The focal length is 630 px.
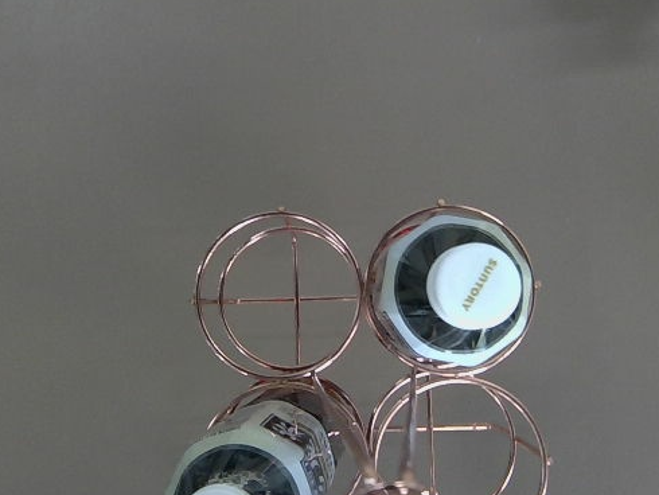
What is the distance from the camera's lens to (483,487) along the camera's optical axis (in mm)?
496

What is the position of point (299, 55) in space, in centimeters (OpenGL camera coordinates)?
(-2.5, 15.9, -52.2)

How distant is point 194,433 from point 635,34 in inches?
19.14

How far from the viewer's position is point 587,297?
50.1cm

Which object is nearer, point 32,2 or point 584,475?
point 584,475

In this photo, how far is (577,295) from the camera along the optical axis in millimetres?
501

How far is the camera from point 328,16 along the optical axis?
52.3cm

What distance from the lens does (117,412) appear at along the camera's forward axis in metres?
0.51

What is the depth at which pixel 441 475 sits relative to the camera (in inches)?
19.57

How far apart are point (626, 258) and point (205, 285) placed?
0.34 m

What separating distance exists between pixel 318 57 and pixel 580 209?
9.77 inches

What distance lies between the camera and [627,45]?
0.51m

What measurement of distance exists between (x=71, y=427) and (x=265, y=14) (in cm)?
37.7

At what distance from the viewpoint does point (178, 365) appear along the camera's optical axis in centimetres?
51.1

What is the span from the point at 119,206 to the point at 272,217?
0.13 meters

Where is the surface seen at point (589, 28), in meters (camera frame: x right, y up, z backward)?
(0.214, 0.180, -0.513)

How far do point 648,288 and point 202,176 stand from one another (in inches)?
14.70

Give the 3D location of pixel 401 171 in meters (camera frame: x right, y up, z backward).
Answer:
(0.059, 0.062, -0.514)

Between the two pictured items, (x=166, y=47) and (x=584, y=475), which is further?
(x=166, y=47)

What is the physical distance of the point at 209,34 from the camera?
526 mm
